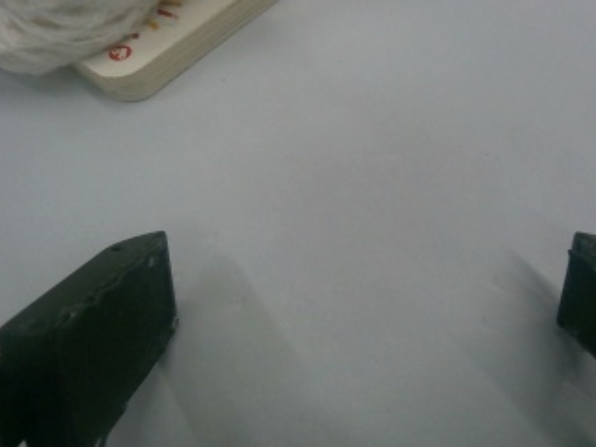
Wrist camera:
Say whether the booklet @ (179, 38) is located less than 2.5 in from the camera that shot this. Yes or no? no
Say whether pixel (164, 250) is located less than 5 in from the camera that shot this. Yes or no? yes
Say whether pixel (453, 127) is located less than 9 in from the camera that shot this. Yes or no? yes
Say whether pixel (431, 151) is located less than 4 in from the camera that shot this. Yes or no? no
